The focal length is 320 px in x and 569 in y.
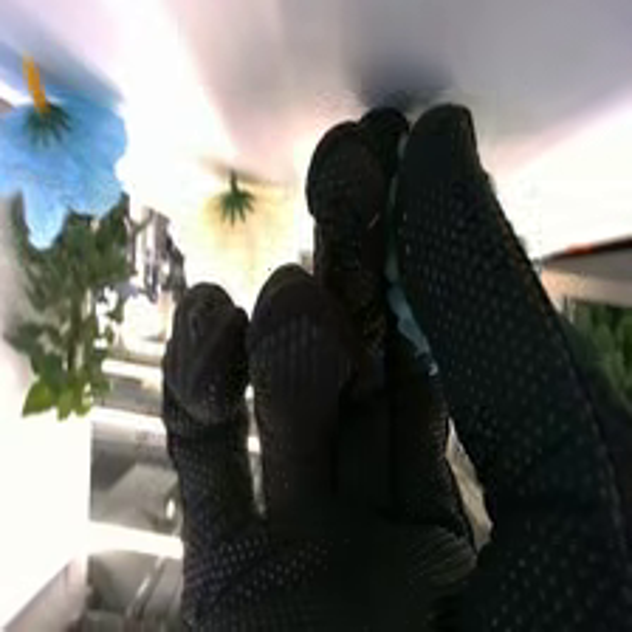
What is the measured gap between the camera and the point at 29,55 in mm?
98

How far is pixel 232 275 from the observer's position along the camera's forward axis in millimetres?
162

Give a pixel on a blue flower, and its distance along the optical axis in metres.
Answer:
(60, 153), 0.105 metres

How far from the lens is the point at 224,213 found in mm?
165

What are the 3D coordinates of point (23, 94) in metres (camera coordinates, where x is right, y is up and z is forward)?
(-0.109, 0.045, 0.117)

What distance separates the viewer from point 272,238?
0.548ft

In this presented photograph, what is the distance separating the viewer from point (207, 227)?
0.534 ft

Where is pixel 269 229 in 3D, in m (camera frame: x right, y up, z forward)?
(-0.026, 0.024, 0.167)

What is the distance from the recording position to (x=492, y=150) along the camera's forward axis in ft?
0.38

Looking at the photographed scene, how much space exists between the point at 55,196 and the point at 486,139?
0.14 metres

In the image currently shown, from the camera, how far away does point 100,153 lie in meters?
0.11

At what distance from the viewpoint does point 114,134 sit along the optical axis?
0.375ft
